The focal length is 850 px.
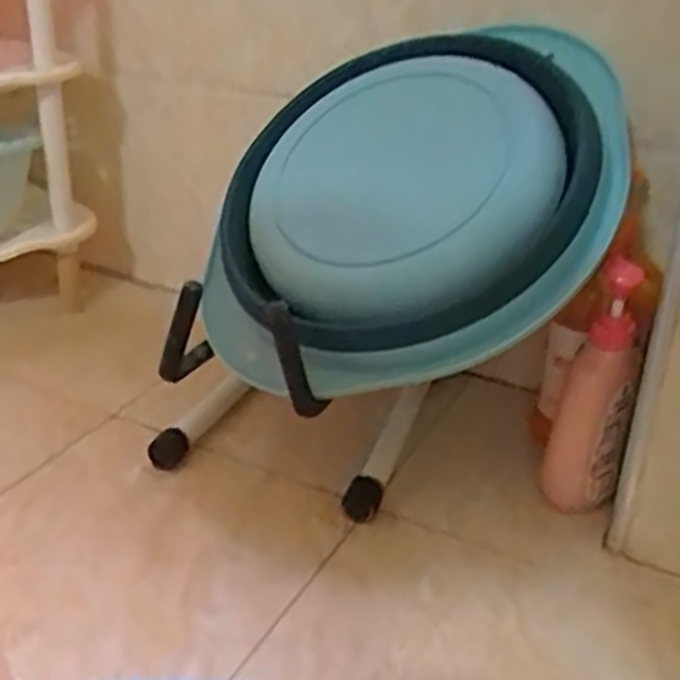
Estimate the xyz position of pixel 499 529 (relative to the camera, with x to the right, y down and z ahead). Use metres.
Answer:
(0.138, 0.164, 0.738)

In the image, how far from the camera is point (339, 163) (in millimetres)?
785

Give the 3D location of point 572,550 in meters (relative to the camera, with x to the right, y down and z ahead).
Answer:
(0.193, 0.174, 0.707)

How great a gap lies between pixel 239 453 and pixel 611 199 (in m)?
0.418

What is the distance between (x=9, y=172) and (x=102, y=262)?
17.5cm

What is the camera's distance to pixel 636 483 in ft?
2.242

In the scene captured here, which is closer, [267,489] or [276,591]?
[276,591]

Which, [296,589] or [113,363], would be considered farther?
[113,363]

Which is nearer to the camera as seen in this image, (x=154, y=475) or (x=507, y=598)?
(x=507, y=598)

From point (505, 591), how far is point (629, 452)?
5.99 inches

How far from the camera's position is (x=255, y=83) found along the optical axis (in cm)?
94.9

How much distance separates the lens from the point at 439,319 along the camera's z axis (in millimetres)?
688

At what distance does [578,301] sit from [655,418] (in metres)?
0.143

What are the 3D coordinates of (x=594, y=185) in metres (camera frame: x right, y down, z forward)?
(0.197, -0.119, 0.655)

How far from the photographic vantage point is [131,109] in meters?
1.068

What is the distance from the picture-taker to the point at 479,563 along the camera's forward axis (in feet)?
2.278

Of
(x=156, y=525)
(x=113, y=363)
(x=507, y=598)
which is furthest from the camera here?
(x=113, y=363)

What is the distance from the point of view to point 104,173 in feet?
3.670

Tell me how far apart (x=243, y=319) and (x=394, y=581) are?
0.826ft

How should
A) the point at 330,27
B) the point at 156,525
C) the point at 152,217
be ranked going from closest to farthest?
the point at 156,525 → the point at 330,27 → the point at 152,217

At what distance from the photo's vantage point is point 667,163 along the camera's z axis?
78.1cm

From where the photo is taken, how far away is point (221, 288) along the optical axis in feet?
2.505

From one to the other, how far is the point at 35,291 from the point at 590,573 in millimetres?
747
